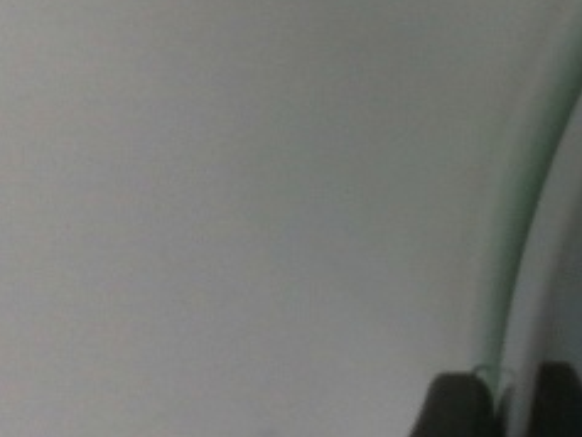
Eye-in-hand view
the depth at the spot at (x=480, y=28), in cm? 17.1
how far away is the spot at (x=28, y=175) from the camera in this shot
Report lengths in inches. 6.4
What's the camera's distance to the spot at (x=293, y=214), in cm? 17.1
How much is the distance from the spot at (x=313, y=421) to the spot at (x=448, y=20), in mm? 67
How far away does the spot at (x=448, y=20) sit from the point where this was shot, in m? 0.169
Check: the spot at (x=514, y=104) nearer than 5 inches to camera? no
